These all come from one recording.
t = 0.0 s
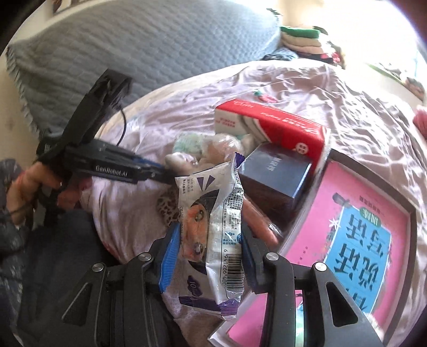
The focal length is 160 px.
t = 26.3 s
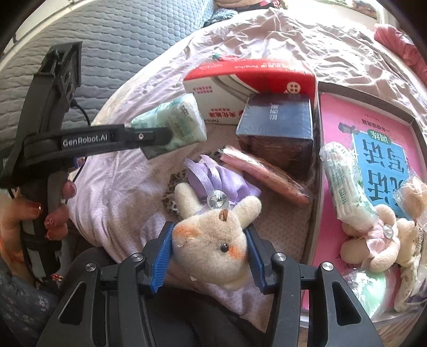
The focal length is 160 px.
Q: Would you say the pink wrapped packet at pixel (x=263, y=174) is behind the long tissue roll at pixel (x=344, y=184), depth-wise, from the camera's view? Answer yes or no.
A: Yes
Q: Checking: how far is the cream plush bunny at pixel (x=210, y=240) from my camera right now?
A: 0.09 m
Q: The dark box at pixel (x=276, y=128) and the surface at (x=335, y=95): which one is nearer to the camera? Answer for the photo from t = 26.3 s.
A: The dark box at pixel (x=276, y=128)
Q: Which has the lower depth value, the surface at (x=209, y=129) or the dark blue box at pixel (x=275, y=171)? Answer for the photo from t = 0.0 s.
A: The dark blue box at pixel (x=275, y=171)
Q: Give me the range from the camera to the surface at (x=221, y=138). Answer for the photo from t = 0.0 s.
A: 0.22 m
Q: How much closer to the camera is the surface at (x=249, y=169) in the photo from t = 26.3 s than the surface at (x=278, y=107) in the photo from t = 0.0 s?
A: 0.25 m
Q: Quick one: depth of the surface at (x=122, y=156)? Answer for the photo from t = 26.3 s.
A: 0.28 m
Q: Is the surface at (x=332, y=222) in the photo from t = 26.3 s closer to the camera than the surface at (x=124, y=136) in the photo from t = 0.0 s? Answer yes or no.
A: Yes
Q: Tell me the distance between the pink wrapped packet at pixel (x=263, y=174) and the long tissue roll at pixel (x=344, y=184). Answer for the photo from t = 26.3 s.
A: 0.07 m
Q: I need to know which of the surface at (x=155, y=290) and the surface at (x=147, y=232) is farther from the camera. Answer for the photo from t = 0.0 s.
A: The surface at (x=147, y=232)
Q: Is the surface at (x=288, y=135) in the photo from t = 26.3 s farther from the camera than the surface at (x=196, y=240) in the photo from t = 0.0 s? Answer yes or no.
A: Yes
